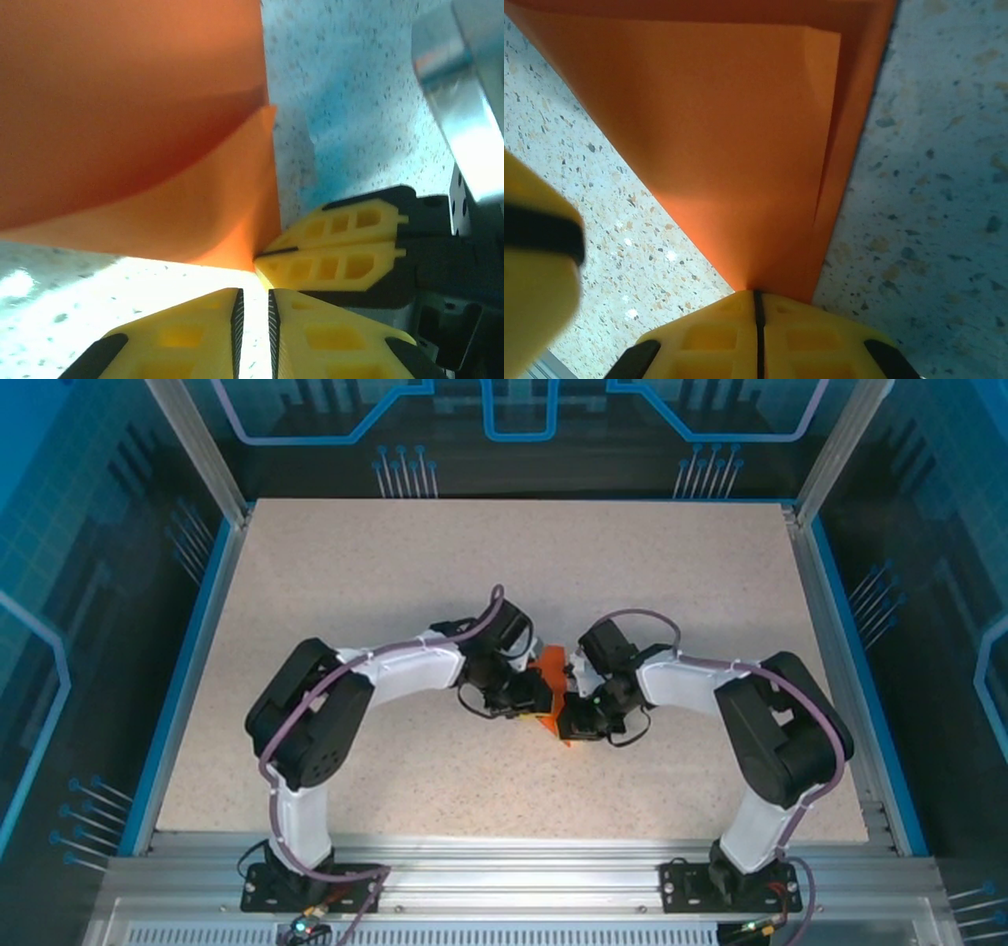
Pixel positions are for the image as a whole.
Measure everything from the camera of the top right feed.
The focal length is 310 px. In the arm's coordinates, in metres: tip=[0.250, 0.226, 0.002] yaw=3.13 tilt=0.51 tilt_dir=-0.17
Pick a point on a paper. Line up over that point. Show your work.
Paper: pixel (740, 134)
Spot straight below the gripper: (762, 307)
Error right in the picture ≈ -0.004 m
Error up in the picture ≈ 0.053 m
Picture right, in the arm's axes = (cos(yaw), sin(yaw)) = (cos(3.13), sin(3.13)) = (-1.000, 0.012)
Picture up, in the arm's axes = (-sin(yaw), cos(yaw)) = (-0.012, -1.000)
Move = error right × picture right + error up × picture up = -0.004 × (-1.000, 0.012) + 0.053 × (-0.012, -1.000) = (0.003, -0.053) m
Goal = tip + move = (0.250, 0.226) + (0.003, -0.053) = (0.253, 0.173) m
Distance to move = √(0.003² + (-0.053)²) = 0.053 m
Lined up already (within 0.02 m)? 0.053 ≥ 0.02, so no
